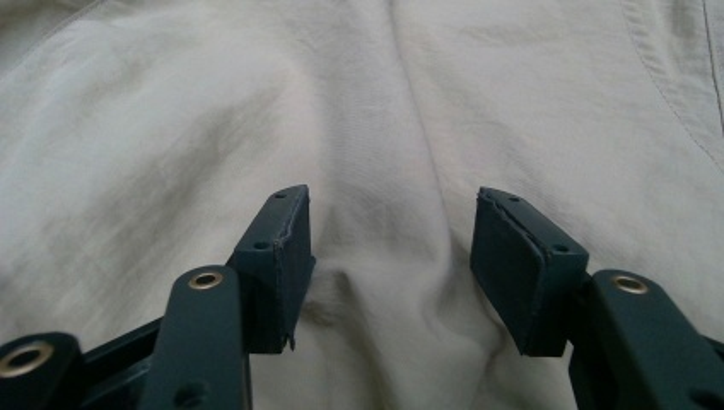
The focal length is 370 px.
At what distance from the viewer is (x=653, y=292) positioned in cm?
6.3

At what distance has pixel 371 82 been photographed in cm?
16.6

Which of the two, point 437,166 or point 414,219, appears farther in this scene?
point 437,166

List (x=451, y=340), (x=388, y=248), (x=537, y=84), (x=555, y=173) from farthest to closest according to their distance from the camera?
1. (x=537, y=84)
2. (x=555, y=173)
3. (x=388, y=248)
4. (x=451, y=340)

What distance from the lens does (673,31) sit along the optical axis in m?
0.170

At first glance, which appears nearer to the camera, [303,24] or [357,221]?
[357,221]

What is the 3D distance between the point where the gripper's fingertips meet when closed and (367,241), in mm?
19

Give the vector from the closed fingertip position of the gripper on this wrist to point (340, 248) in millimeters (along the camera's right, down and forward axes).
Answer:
(-16, 9, 18)

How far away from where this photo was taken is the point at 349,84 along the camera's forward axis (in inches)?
6.62

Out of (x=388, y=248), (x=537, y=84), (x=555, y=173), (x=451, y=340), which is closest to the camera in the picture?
(x=451, y=340)

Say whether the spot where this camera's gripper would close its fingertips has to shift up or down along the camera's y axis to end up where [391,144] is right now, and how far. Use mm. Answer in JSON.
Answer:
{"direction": "up", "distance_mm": 30}

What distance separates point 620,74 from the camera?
16.8 centimetres

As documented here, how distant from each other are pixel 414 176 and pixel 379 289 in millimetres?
47

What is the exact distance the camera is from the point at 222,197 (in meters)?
0.153

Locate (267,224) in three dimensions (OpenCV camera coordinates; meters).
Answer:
(-0.021, 0.004, 0.082)

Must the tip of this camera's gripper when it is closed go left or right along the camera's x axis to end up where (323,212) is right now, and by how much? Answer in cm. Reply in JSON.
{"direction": "left", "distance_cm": 2.3}

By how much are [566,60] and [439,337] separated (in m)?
0.147

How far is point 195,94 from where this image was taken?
16.7 centimetres

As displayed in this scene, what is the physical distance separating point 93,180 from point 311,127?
0.299 ft

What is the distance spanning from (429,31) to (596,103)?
8.3 centimetres

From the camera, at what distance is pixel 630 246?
0.437 ft

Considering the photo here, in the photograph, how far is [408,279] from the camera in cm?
11.3

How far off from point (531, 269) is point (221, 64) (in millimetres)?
164

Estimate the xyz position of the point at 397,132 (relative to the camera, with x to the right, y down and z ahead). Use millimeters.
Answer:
(14, -29, 150)

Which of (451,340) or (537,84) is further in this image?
(537,84)

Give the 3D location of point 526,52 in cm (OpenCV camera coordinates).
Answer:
(7.9, -7.3, 17.6)

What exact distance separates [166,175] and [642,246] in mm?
185
